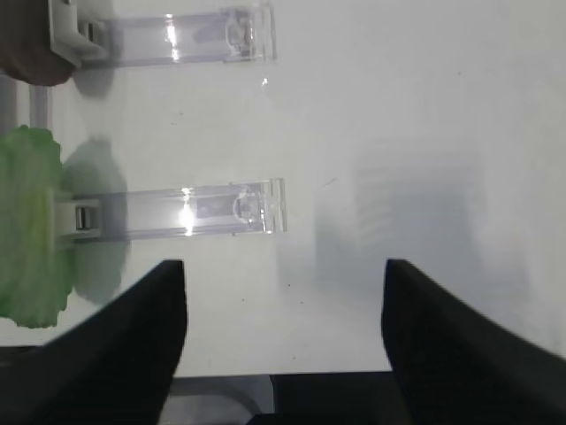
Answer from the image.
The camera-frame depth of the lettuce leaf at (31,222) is 9.7 inches.
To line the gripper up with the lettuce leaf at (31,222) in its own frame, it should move 5.6 inches to the left and 1.4 inches down.
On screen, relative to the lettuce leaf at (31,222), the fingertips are lower.
